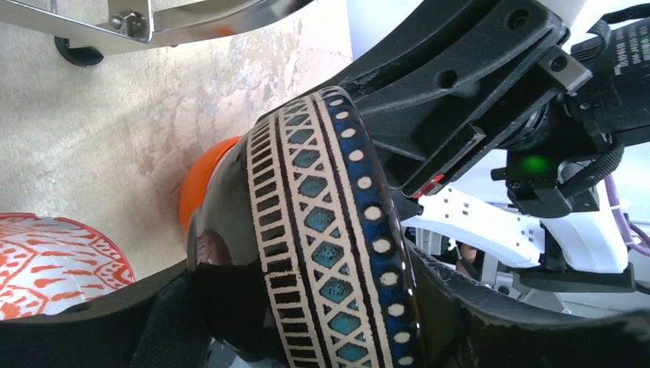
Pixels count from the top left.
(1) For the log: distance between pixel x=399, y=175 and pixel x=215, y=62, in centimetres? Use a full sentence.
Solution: Going straight from pixel x=399, y=175 to pixel x=215, y=62 covers 21.0 centimetres.
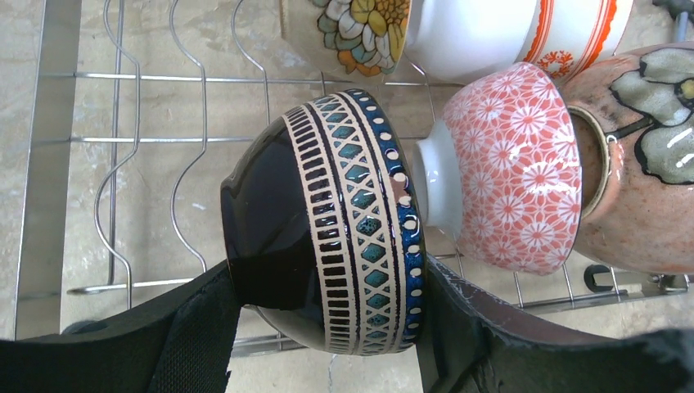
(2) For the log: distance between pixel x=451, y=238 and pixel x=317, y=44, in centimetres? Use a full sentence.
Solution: Going straight from pixel x=451, y=238 to pixel x=317, y=44 covers 12.7 centimetres.
